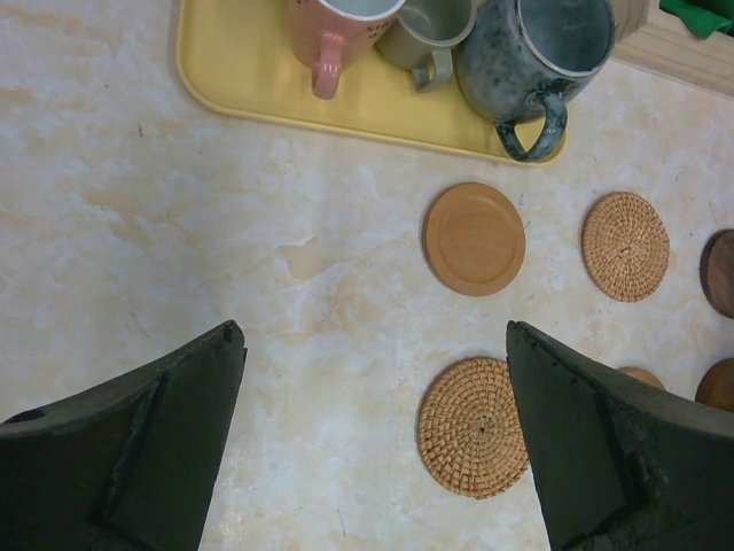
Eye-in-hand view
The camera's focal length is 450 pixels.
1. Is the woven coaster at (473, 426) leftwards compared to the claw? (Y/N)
N.
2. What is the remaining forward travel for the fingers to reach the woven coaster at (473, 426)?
Roughly 5.3 centimetres.
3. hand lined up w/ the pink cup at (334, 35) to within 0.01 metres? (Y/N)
N.
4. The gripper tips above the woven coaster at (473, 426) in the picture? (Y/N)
Y.
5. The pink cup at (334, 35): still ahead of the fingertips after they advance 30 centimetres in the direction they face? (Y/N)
N.
